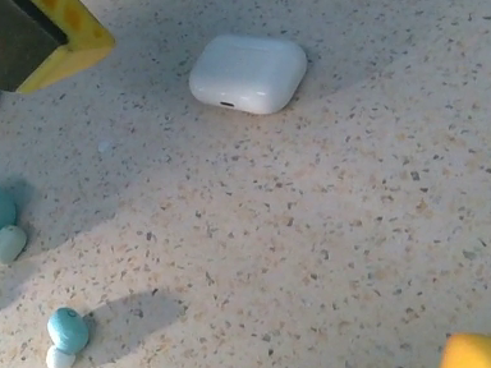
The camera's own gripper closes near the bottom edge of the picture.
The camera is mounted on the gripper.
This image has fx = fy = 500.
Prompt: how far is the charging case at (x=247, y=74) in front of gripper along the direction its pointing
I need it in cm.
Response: 18.4 centimeters

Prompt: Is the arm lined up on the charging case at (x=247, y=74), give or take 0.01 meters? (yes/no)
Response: no

